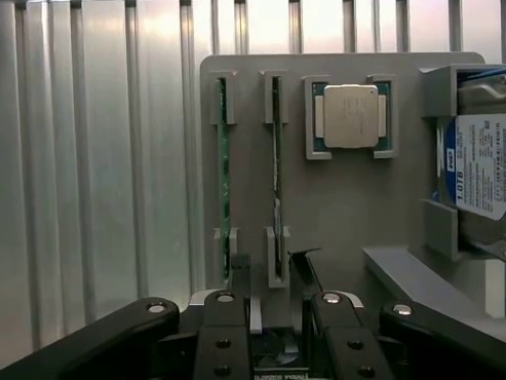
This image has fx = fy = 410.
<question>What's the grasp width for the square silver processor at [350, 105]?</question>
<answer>approx. 0.037 meters</answer>
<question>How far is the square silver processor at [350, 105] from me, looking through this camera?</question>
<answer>approx. 0.277 meters</answer>
